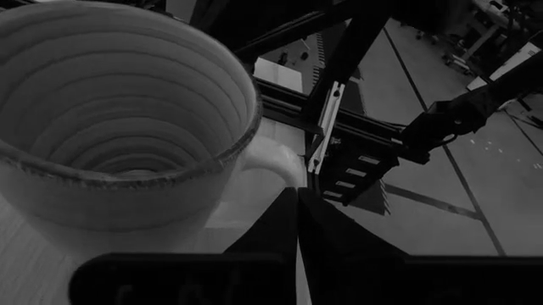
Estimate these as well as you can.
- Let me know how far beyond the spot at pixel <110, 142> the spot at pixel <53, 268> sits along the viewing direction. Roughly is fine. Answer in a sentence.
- In this image, the spot at pixel <53, 268> is behind the spot at pixel <110, 142> by roughly 108 mm.
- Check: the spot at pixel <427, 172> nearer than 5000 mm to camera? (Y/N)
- Y
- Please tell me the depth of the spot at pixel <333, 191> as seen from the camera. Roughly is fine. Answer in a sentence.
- From the lens, the spot at pixel <333, 191> is about 651 mm away.
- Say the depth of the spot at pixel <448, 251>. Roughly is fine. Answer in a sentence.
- The camera sees the spot at pixel <448, 251> at a depth of 1564 mm.
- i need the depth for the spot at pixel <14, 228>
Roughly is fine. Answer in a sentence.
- In this image, the depth of the spot at pixel <14, 228> is roughly 260 mm.
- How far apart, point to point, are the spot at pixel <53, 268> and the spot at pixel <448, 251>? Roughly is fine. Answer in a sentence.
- The Euclidean distance from the spot at pixel <53, 268> to the spot at pixel <448, 251> measures 1839 mm.
